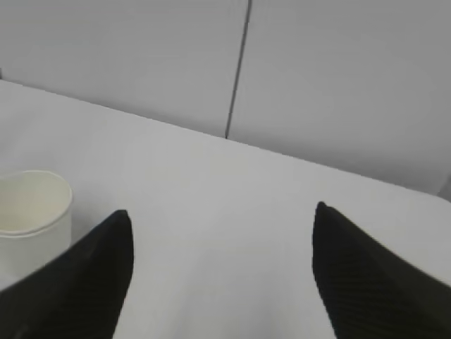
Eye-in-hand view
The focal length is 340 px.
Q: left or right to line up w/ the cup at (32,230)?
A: left
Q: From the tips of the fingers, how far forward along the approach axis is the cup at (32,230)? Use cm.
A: 12.9 centimeters
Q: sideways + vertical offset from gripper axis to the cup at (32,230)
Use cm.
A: left by 14.7 centimeters and down by 9.2 centimeters
